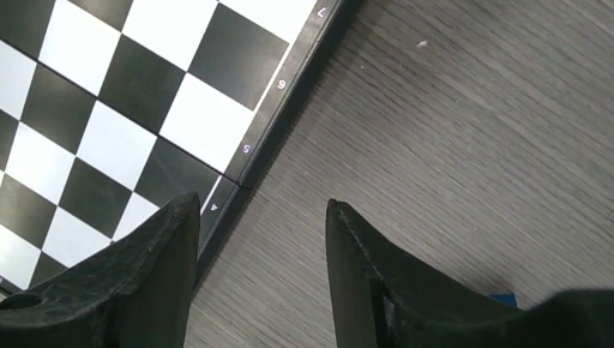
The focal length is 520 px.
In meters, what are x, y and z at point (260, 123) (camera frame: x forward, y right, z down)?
(0.210, -0.019, -0.021)

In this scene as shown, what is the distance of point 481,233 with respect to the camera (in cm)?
22.7

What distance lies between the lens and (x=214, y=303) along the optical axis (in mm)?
272

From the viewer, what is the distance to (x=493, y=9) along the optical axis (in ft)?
0.626

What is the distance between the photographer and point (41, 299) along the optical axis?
74 mm

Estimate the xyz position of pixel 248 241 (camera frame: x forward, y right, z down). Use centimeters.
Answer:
(25.2, -2.9, 3.3)

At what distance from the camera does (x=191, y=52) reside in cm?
20.3

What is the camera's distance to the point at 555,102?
0.655 ft

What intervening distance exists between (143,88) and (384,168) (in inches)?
4.23

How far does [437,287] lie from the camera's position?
8.5 cm

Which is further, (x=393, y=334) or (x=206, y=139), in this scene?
(x=206, y=139)

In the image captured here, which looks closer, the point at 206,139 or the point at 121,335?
the point at 121,335

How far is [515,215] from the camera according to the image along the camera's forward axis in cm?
22.0

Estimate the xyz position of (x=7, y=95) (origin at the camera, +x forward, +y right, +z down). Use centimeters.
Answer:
(22.8, -13.8, -3.6)

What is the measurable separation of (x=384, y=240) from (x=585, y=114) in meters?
0.130

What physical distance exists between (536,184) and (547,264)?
3.7cm

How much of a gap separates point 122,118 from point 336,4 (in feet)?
0.342

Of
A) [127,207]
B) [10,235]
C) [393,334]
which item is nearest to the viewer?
[393,334]

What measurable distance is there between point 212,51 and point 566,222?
158mm

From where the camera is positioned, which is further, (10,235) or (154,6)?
(10,235)

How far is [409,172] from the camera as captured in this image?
0.728ft

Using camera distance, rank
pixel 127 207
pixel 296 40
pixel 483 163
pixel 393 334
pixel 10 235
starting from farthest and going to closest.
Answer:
1. pixel 10 235
2. pixel 127 207
3. pixel 483 163
4. pixel 296 40
5. pixel 393 334

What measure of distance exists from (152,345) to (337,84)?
14.4cm
